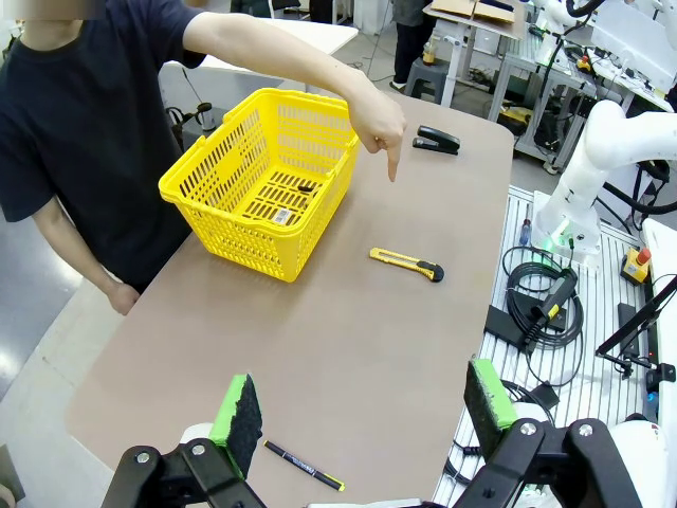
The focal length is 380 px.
**Question:** Would you say point (x=387, y=15) lies more than 700 centimetres from where the camera is? (Y/N)
**Answer:** N

**Question:** Quick check: how far is point (x=434, y=107) from point (x=563, y=152)? Round it. Say it as you would aloud.
**Answer:** one hundred sixty-seven centimetres

**Question:** Which of point (x=286, y=303) and point (x=431, y=186) is at the greater distance from the camera?
**Answer:** point (x=431, y=186)

**Question:** Looking at this photo, what's the depth of point (x=205, y=471)? Round it. Say it as you would aloud.
**Answer:** eight centimetres

**Question:** Depth reading at point (x=563, y=152)? Round it. Say it as you would aloud.
**Answer:** two hundred nineteen centimetres

